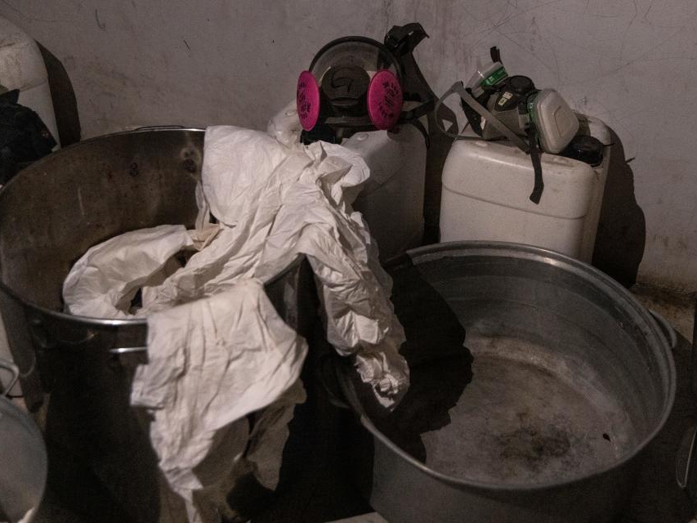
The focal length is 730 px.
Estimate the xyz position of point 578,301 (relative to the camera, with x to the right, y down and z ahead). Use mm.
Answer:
(461, 80, 1477)

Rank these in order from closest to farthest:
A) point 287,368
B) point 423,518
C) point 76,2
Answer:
1. point 287,368
2. point 423,518
3. point 76,2

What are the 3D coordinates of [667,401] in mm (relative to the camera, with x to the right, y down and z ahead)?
(498, 219, 1150)

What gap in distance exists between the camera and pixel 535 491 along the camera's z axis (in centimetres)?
104

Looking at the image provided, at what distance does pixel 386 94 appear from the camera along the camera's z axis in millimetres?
1453

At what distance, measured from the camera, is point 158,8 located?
1884 mm

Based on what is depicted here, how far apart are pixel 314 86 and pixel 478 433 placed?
76 centimetres

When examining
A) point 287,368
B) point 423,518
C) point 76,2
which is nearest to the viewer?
point 287,368

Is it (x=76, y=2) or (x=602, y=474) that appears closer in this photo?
(x=602, y=474)

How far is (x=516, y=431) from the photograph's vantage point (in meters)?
1.45

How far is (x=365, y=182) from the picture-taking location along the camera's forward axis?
1347 mm

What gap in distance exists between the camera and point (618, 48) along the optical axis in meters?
1.50

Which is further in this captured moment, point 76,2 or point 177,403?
point 76,2

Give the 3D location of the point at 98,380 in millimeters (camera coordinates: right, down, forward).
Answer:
(-355, 169, 1042)

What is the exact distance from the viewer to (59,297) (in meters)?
1.39

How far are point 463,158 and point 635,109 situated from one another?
0.40 metres

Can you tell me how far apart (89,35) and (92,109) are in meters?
0.24

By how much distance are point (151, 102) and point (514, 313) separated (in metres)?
1.18

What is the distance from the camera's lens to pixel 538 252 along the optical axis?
1462 millimetres

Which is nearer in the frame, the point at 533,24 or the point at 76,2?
the point at 533,24

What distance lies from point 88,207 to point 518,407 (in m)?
0.94

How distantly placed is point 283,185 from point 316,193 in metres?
0.09

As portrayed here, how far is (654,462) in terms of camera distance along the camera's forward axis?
1.41 metres
